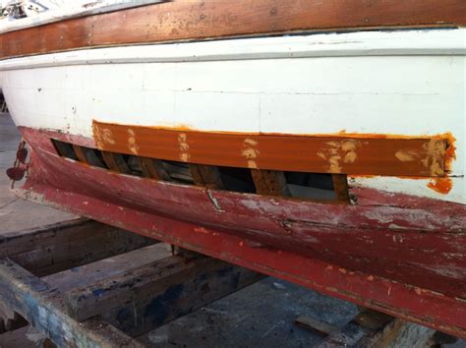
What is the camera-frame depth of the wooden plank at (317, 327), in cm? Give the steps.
Edges: (297, 317), (332, 333)
True size parallel to the image plane ≈ 22.7 cm
Size in the image = sqrt((332 - 297)^2 + (333 - 317)^2) = 38 px
Focal length ≈ 430 px
Depth = focal length * true size / size in the image = 430 * 22.7 / 38 = 256.9 cm
